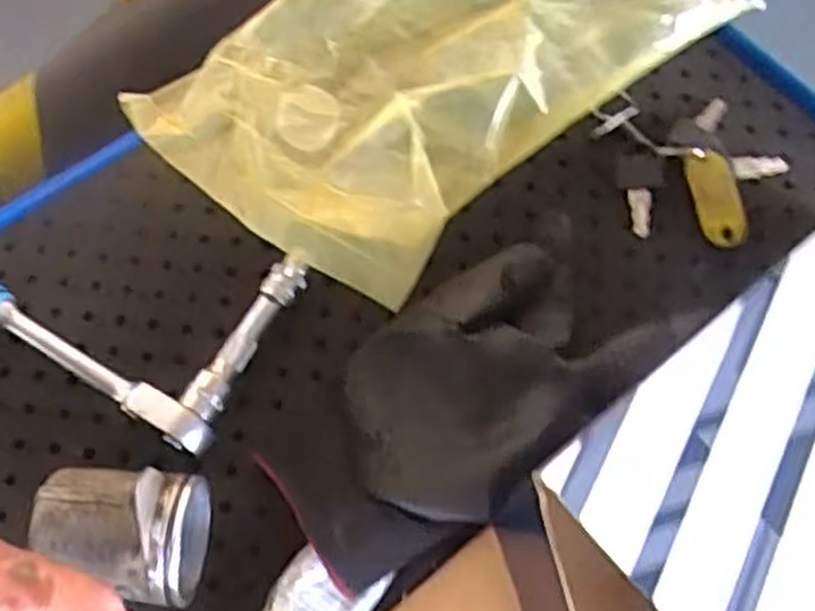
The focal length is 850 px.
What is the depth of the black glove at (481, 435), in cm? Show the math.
Edge pixels: (356, 595), (663, 319)
Physical size: about 17.2 cm
Size in the image = sqrt((663 - 356)^2 + (595 - 319)^2) = 413 px
Depth = focal length * physical size / size in the image = 850 * 17.2 / 413 = 35.4 cm
